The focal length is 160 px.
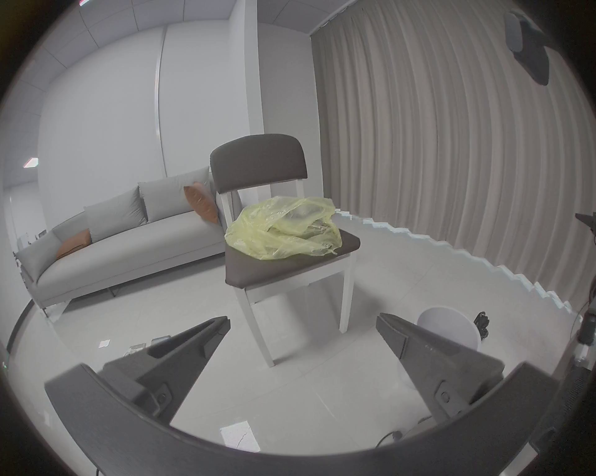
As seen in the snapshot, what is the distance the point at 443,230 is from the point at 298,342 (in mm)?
1475

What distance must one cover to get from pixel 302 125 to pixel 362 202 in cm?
132.0

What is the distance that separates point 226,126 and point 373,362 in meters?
2.036

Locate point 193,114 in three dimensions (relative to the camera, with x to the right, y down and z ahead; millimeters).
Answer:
(-1071, -1287, 1222)

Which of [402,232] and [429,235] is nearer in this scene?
[429,235]

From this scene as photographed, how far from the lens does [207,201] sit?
93.4 centimetres

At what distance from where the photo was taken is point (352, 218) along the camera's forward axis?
6.587ft

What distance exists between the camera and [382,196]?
1.592 metres

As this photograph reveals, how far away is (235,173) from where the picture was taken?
577 mm

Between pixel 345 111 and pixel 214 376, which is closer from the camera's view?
pixel 214 376

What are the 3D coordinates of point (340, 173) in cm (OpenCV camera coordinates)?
(57.4, -86.2, 202.6)

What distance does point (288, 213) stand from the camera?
377 mm

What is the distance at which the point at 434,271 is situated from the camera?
0.874m

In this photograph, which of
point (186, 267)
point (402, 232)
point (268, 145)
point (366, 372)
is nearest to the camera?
point (366, 372)

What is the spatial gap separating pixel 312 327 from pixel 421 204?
1405 millimetres

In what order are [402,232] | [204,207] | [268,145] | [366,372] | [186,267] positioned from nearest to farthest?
[366,372] → [268,145] → [204,207] → [186,267] → [402,232]

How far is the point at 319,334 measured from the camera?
628 mm

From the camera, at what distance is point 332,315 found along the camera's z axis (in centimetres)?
71.7

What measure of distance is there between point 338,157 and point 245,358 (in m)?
2.231

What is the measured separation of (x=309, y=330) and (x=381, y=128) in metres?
1.825

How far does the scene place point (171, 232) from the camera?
936mm

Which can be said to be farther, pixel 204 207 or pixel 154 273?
pixel 154 273

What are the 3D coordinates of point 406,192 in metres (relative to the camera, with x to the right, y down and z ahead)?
(1.074, -0.444, 1.357)
